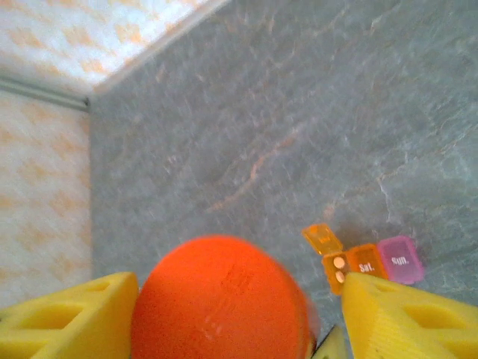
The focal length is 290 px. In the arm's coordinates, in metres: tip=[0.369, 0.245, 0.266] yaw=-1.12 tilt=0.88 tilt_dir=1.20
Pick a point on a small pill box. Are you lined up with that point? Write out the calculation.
Small pill box: at (397, 250)
Going straight down, the gripper lands at: (243, 287)
Gap right in the picture ~ -0.001 m
Gap up in the picture ~ -0.006 m, ignoring height (the point only appears above the landing spot because of the viewpoint)
Picture right, in the arm's axes = (cos(yaw), sin(yaw)) = (cos(-1.12), sin(-1.12)) = (0.436, -0.900)
Picture up, in the arm's axes = (-sin(yaw), cos(yaw)) = (0.900, 0.436)
Move = gap right * picture right + gap up * picture up = -0.001 * (0.436, -0.900) + (-0.006) * (0.900, 0.436) = (-0.006, -0.002) m
New position = tip + move = (0.369, 0.245) + (-0.006, -0.002) = (0.363, 0.243) m
Length of the move = sqrt((-0.006)**2 + (-0.002)**2) = 0.006 m
Lined up (within 0.02 m)? 0.006 < 0.02, so yes
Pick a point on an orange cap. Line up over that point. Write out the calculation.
Orange cap: at (218, 299)
Going straight down, the gripper lands at: (243, 287)
Gap right in the picture ~ 0.003 m
Gap up in the picture ~ -0.001 m
Picture right, in the arm's axes = (cos(yaw), sin(yaw)) = (cos(-1.12), sin(-1.12)) = (0.436, -0.900)
Picture up, in the arm's axes = (-sin(yaw), cos(yaw)) = (0.900, 0.436)
Move = gap right * picture right + gap up * picture up = 0.003 * (0.436, -0.900) + (-0.001) * (0.900, 0.436) = (0.000, -0.003) m
New position = tip + move = (0.369, 0.245) + (0.000, -0.003) = (0.369, 0.242) m
Length of the move = sqrt(0.000**2 + (-0.003)**2) = 0.003 m
Lined up before moving (within 0.02 m)? 0.003 < 0.02, so yes
